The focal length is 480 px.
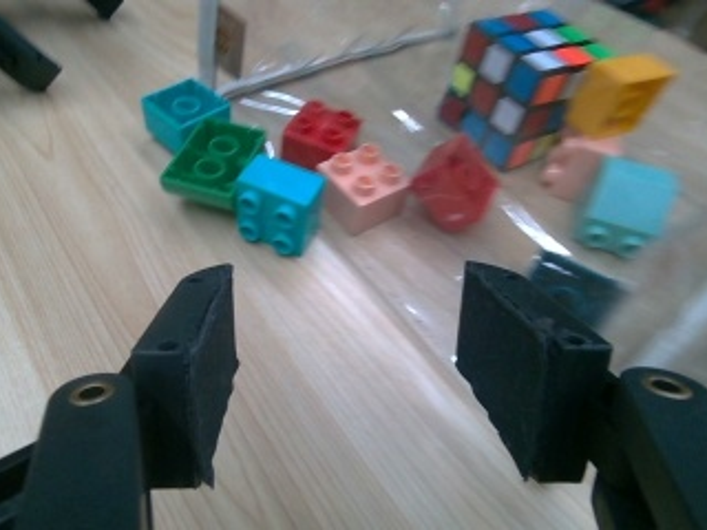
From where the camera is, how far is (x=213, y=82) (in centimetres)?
25.4

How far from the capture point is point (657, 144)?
0.32 metres

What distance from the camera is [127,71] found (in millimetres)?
276

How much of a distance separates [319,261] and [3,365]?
125 mm

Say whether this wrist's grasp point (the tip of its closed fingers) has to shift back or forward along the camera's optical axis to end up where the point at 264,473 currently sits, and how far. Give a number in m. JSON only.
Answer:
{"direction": "forward", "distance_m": 0.039}

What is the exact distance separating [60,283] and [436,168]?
16.7 cm

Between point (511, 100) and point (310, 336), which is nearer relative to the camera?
point (310, 336)

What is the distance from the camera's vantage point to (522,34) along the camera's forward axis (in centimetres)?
24.9

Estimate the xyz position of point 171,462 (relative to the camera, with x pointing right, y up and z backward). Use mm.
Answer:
(-27, -29, -69)

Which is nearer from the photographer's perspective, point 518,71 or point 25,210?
point 25,210

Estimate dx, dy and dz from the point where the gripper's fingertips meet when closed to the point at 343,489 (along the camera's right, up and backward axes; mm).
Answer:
(-2, -65, -41)

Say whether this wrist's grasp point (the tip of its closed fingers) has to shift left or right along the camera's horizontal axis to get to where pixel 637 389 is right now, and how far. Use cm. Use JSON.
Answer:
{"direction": "right", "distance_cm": 3.9}

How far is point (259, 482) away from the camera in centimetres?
15.0

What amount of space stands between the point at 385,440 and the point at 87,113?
224 mm

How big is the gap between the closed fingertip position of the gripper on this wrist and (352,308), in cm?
8.5

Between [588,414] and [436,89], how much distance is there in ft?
0.90

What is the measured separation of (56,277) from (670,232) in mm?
291

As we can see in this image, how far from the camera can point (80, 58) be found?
277 mm

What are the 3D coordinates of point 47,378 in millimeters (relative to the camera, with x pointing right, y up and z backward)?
(-106, -39, -156)

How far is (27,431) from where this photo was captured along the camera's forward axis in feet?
0.47

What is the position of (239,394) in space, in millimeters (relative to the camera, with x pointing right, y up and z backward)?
(-40, -46, -166)

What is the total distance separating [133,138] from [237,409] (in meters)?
0.16

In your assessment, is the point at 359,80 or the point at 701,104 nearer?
the point at 359,80

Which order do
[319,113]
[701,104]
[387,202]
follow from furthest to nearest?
[701,104] → [319,113] → [387,202]

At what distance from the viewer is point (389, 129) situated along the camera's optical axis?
27.8cm

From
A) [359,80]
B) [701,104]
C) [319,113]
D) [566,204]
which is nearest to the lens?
[319,113]

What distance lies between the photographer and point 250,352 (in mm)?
177
